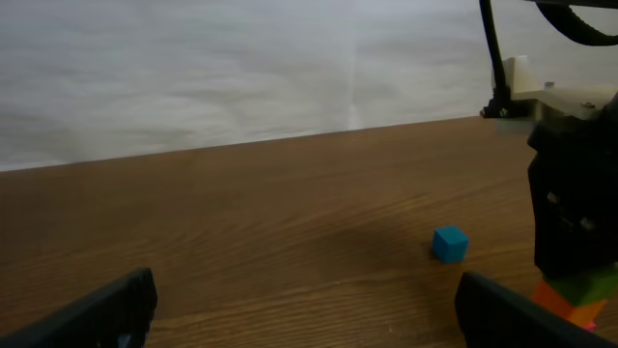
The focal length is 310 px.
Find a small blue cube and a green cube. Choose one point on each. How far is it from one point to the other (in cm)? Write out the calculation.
Small blue cube: pixel (451, 241), depth ≈ 33.3 cm
Green cube: pixel (584, 288), depth ≈ 20.3 cm
Gap across the image ≈ 2.5 cm
Depth gap = 33.3 − 20.3 = 13.0 cm
Straight-line distance = √(gap across the image² + depth gap²) = √(2.5² + 13.0²) = 13.2 cm
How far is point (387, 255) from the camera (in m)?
0.353
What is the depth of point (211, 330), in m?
0.281
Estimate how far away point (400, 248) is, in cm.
36.1
